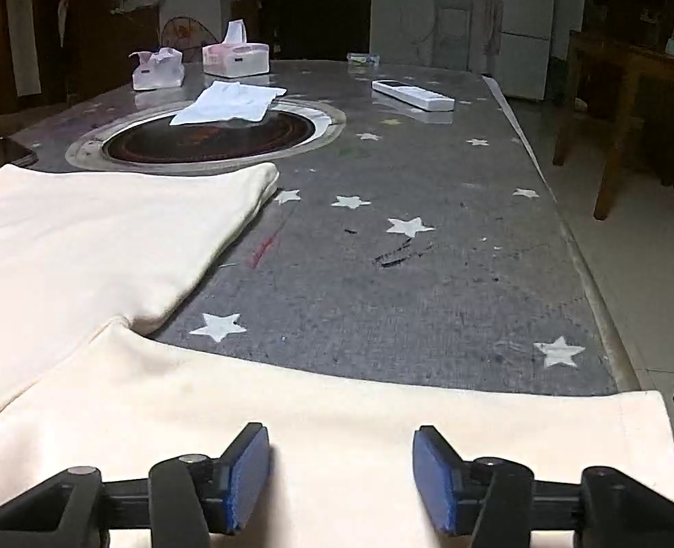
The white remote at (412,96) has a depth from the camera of 26 inches.
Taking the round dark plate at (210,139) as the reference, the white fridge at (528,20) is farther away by 132 inches.
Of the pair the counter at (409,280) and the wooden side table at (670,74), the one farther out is the wooden side table.
